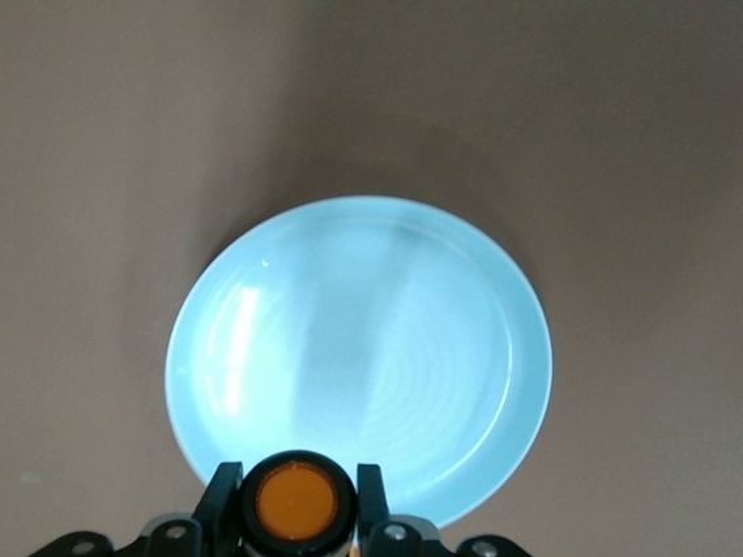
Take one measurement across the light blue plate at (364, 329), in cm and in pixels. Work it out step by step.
Physical span ≈ 17.9 cm
Edges: (178, 317), (549, 386)
Span in the image = √((549 - 178)² + (386 - 317)²) = 377 px
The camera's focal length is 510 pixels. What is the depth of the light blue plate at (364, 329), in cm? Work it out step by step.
Distance from the camera = focal length · physical span / span in the image = 510 · 17.9 / 377 = 24.2 cm
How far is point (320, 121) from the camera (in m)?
0.22
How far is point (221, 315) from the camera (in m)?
0.24
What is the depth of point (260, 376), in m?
0.25
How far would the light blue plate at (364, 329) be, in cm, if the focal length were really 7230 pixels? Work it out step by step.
Distance from the camera = focal length · physical span / span in the image = 7230 · 17.9 / 377 = 343.3 cm
